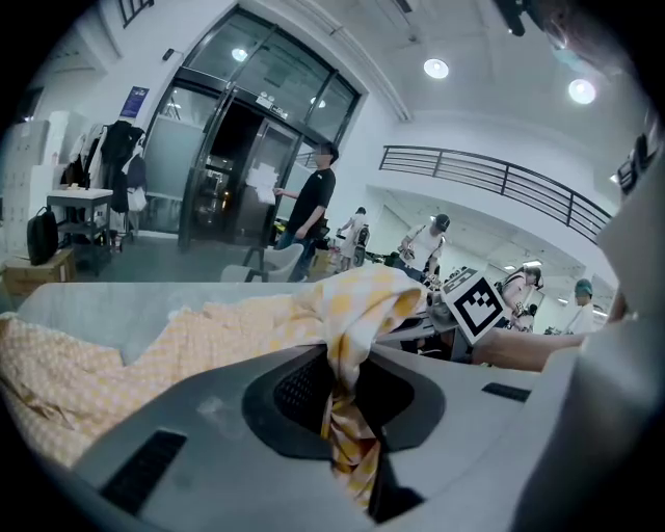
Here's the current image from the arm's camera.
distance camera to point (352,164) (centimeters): 326
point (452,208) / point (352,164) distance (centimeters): 244
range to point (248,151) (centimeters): 213
